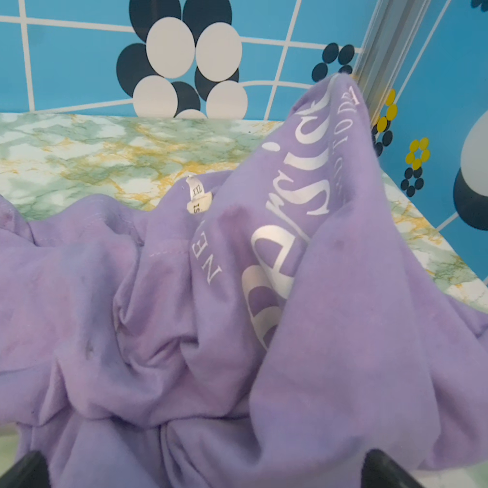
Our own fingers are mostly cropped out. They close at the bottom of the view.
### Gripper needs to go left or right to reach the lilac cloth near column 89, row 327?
left

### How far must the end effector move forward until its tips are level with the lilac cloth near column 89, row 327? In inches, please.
2.1

